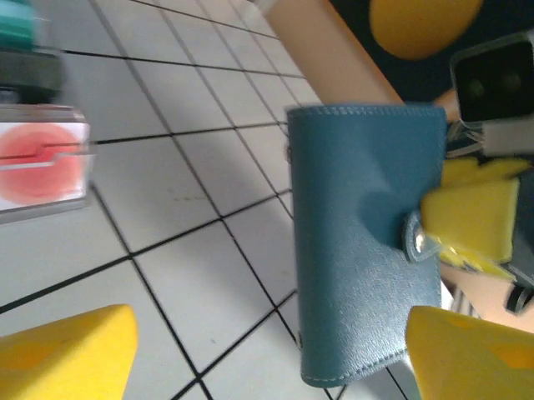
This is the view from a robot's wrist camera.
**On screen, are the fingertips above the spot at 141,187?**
no

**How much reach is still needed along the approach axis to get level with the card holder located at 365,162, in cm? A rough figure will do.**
4 cm

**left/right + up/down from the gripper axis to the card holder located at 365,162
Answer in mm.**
right by 34 mm and up by 33 mm

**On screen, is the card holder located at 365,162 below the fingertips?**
no

